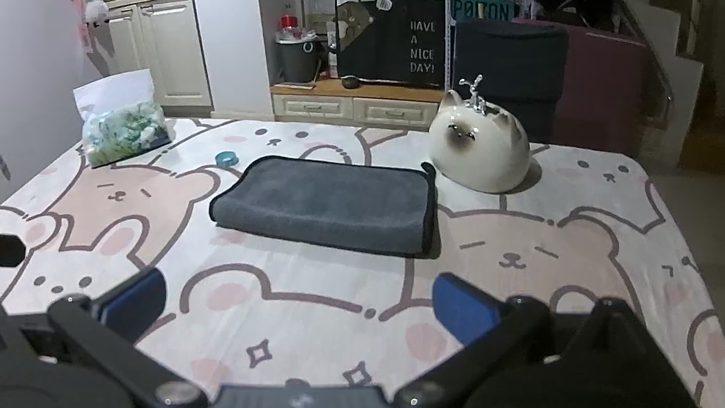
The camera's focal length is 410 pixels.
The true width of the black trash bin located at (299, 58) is 0.223 meters.
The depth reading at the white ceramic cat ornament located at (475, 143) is 0.556 meters.
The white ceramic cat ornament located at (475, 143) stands 0.106 meters high.
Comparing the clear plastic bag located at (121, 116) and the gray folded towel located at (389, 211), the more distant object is the clear plastic bag.
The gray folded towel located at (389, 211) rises 0.032 meters from the work surface.
